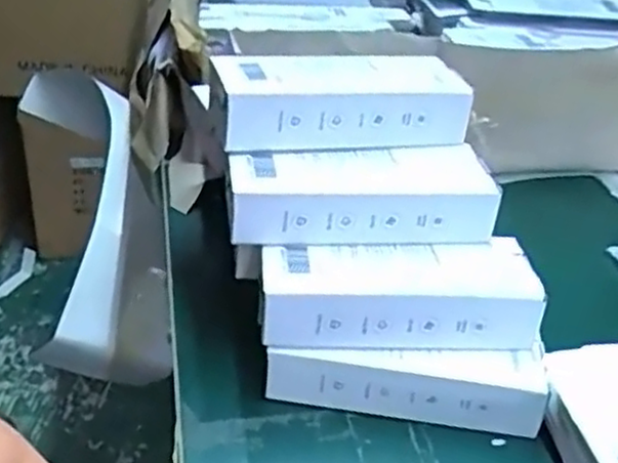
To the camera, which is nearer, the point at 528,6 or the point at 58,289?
the point at 528,6

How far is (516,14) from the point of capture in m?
0.811

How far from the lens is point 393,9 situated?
3.065 ft

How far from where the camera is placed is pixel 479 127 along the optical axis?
2.226 ft

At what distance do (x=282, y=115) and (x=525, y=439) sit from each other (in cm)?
24.0

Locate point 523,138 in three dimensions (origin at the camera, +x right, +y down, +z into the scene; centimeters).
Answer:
(19.5, -8.4, 69.2)

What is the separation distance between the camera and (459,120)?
0.496m

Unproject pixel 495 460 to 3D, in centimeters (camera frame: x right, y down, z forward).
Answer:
(10.6, 13.0, 43.2)

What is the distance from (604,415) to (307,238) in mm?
191

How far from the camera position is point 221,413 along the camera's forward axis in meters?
0.446

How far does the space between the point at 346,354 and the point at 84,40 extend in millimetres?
1254

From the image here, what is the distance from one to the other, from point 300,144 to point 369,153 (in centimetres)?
4.6

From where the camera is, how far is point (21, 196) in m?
1.735

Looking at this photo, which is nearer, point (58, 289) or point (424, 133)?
point (424, 133)

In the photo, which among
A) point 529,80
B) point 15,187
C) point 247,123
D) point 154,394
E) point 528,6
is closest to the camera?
point 247,123

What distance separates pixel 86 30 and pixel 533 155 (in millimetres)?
1077

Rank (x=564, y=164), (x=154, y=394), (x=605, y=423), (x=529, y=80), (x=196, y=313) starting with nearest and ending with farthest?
(x=605, y=423), (x=196, y=313), (x=529, y=80), (x=564, y=164), (x=154, y=394)

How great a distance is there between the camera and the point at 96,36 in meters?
1.497

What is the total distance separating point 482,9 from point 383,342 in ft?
1.729

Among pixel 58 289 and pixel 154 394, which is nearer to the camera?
pixel 154 394

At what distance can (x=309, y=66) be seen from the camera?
50.9cm

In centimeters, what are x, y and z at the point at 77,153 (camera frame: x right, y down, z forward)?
(-51.0, -17.3, 164.5)

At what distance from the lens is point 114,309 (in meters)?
1.005
